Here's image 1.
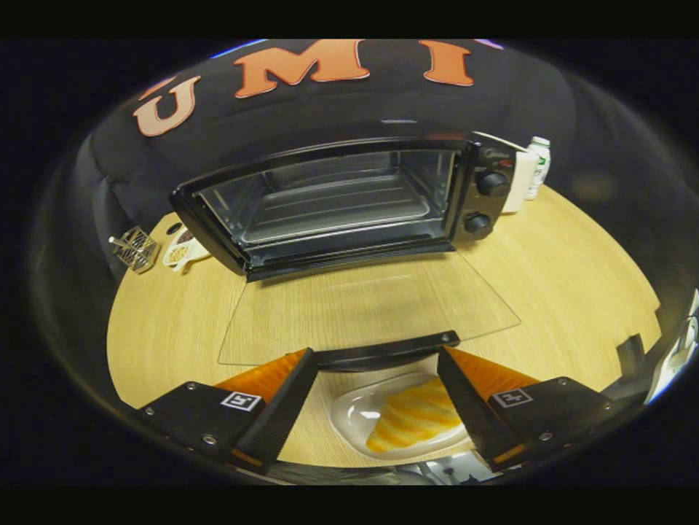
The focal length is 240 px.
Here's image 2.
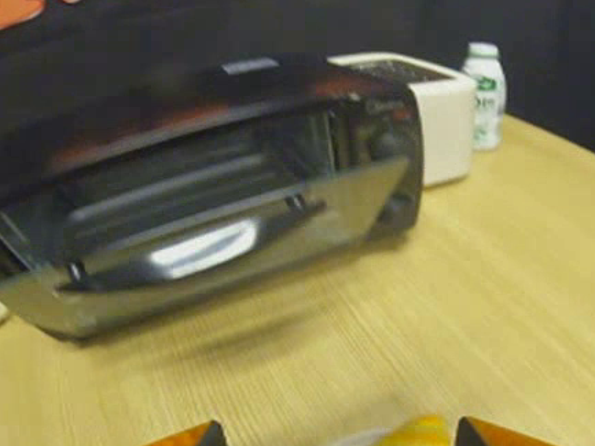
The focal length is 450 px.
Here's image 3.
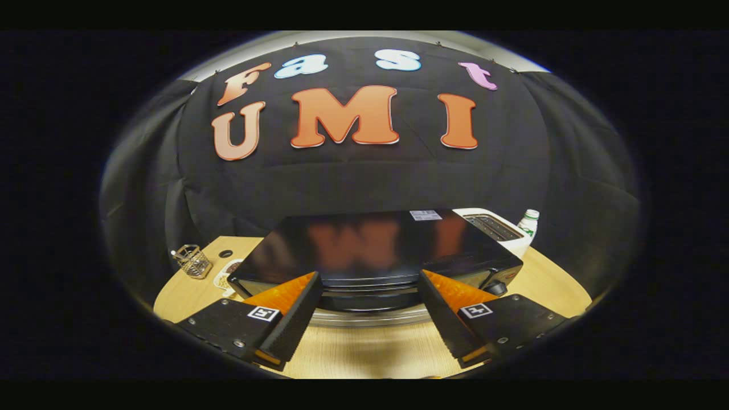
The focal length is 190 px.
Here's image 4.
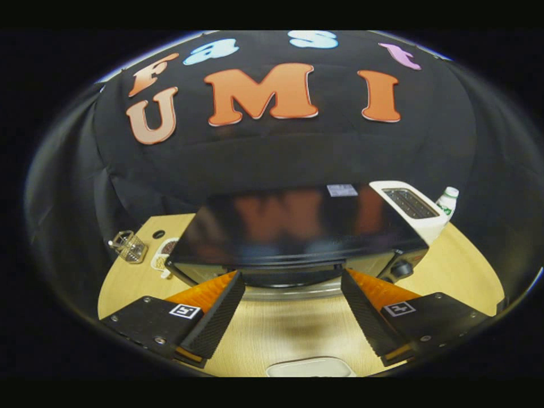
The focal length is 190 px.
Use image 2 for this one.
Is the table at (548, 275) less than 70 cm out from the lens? yes
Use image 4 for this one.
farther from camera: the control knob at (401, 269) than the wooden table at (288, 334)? no
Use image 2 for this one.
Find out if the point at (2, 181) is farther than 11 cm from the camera yes
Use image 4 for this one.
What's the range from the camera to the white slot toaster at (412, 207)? 33.5 cm
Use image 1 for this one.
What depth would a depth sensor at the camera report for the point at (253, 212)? 34.3 cm
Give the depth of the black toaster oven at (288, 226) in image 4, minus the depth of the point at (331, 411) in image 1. 6.8 cm
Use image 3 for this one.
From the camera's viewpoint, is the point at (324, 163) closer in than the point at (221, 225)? yes
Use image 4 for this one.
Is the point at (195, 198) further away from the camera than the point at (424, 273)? yes
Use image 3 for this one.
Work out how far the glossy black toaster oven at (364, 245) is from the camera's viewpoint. 24.6 cm
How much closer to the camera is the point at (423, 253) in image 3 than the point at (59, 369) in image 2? 12.6 cm
